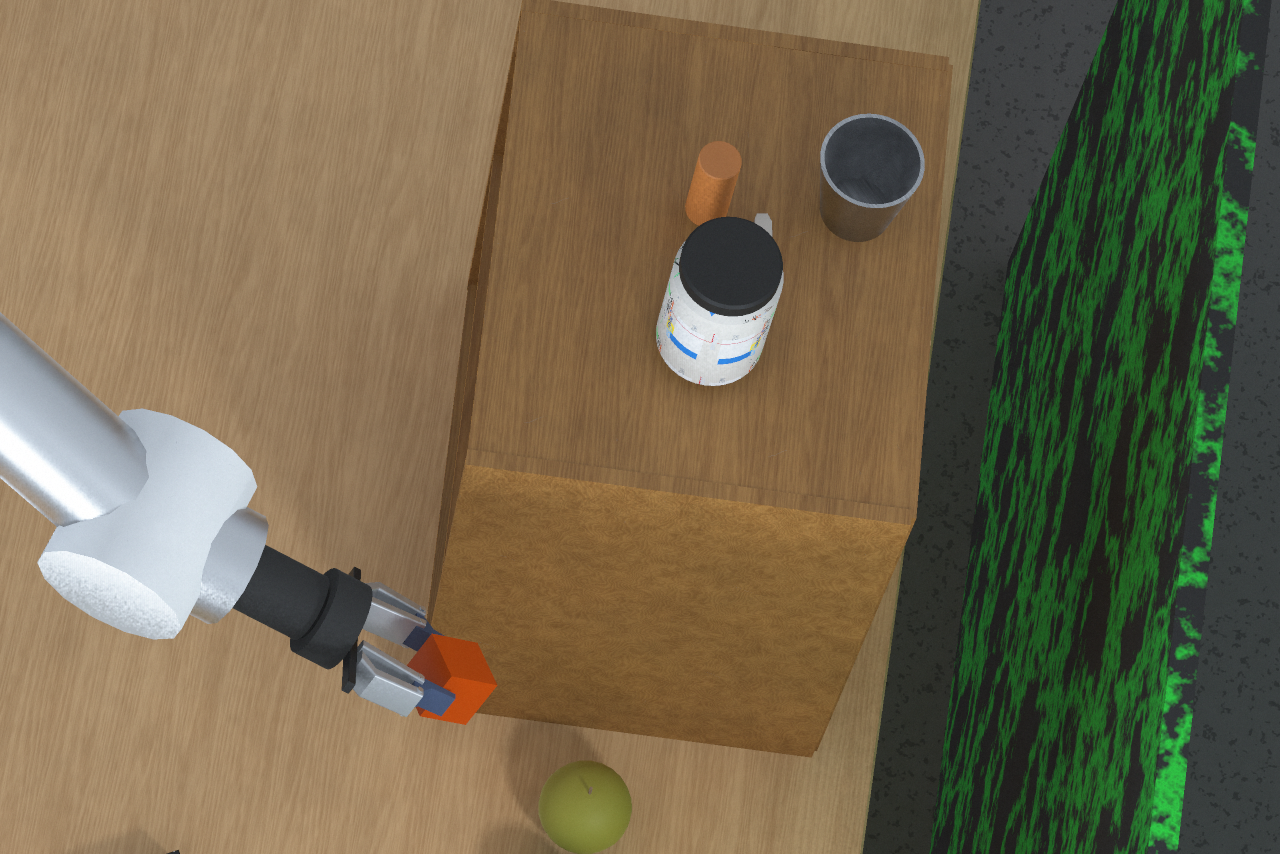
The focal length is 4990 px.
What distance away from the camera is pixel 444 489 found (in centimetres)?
389.8

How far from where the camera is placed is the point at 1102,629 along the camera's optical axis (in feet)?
12.395

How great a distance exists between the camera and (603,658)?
3710 mm

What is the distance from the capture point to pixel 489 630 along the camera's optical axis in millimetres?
3682

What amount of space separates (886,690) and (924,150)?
121.8 cm

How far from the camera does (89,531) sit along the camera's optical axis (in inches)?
130.33

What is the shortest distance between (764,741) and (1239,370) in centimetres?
117.8

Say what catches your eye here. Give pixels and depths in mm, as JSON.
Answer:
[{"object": "jar", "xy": [720, 301], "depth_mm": 3344}, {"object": "cup", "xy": [867, 175], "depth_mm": 3527}]

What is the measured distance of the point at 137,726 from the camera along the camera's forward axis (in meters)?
3.802

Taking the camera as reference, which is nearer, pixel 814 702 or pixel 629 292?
pixel 629 292

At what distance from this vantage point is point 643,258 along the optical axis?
3.491 meters

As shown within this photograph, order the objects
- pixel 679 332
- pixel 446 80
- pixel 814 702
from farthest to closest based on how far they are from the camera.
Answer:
pixel 446 80 → pixel 814 702 → pixel 679 332

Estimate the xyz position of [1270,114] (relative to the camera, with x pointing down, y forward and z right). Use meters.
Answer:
(-0.312, 4.983, 0.630)

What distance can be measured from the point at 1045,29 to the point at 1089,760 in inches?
56.28

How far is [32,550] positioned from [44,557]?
1.710 feet

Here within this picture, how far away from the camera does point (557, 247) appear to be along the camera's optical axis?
348.7 centimetres

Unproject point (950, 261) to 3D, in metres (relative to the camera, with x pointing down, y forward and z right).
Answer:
(-0.162, 4.875, 0.303)

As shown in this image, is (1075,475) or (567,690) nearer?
(567,690)
